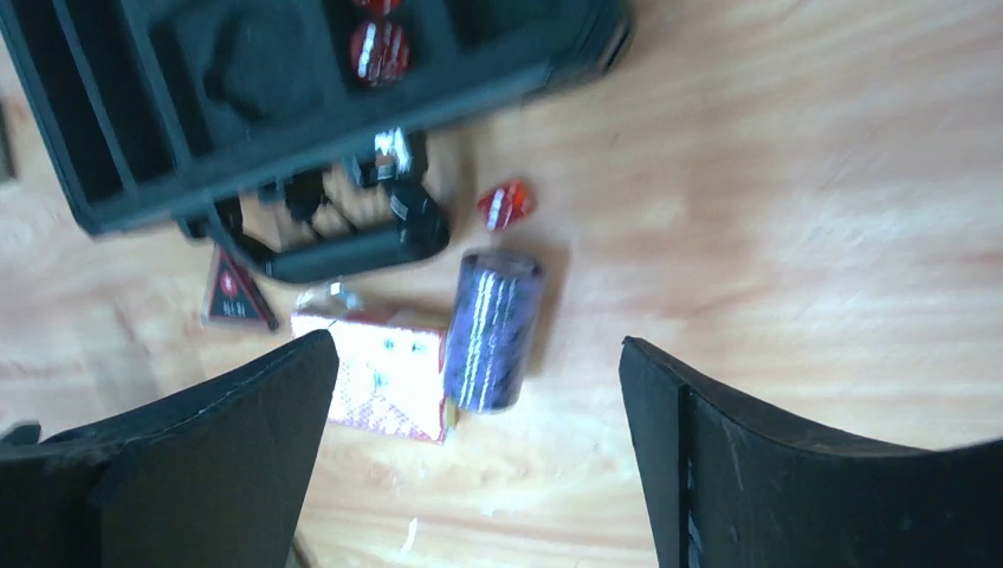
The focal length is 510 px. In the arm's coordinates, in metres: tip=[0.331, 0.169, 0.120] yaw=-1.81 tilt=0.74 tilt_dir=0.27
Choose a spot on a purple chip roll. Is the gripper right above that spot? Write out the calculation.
Purple chip roll: at (499, 295)
Going straight down, the gripper lands at: (575, 269)
Gap right in the picture: about -0.023 m
Gap up in the picture: about -0.006 m
Picture right, in the arm's axes = (cos(yaw), sin(yaw)) = (cos(-1.81), sin(-1.81)) = (-0.237, -0.972)
Picture up, in the arm's axes = (-sin(yaw), cos(yaw)) = (0.972, -0.237)
Move = gap right * picture right + gap up * picture up = -0.023 * (-0.237, -0.972) + (-0.006) * (0.972, -0.237) = (0.000, 0.024) m
Goal = tip + move = (0.331, 0.169) + (0.000, 0.024) = (0.331, 0.193) m
Distance to move = sqrt(0.000^2 + 0.024^2) = 0.024 m
Lined up (within 0.02 m)? 0.024 >= 0.02, so no
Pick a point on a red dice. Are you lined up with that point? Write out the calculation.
Red dice: at (381, 50)
Going straight down, the gripper lands at: (575, 269)
Gap right in the picture: about -0.066 m
Gap up in the picture: about 0.093 m
Picture right, in the arm's axes = (cos(yaw), sin(yaw)) = (cos(-1.81), sin(-1.81)) = (-0.237, -0.972)
Picture up, in the arm's axes = (-sin(yaw), cos(yaw)) = (0.972, -0.237)
Move = gap right * picture right + gap up * picture up = -0.066 * (-0.237, -0.972) + 0.093 * (0.972, -0.237) = (0.106, 0.042) m
Goal = tip + move = (0.331, 0.169) + (0.106, 0.042) = (0.437, 0.211) m
Distance to move = sqrt(0.106^2 + 0.042^2) = 0.114 m
Lined up (within 0.02 m)? 0.114 >= 0.02, so no
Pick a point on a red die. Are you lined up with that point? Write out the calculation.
Red die: at (506, 206)
Going straight down, the gripper lands at: (575, 269)
Gap right in the picture: about -0.028 m
Gap up in the picture: about 0.030 m
Picture right, in the arm's axes = (cos(yaw), sin(yaw)) = (cos(-1.81), sin(-1.81)) = (-0.237, -0.972)
Picture up, in the arm's axes = (-sin(yaw), cos(yaw)) = (0.972, -0.237)
Move = gap right * picture right + gap up * picture up = -0.028 * (-0.237, -0.972) + 0.030 * (0.972, -0.237) = (0.036, 0.020) m
Goal = tip + move = (0.331, 0.169) + (0.036, 0.020) = (0.367, 0.189) m
Distance to move = sqrt(0.036^2 + 0.020^2) = 0.041 m
Lined up (within 0.02 m)? 0.041 >= 0.02, so no
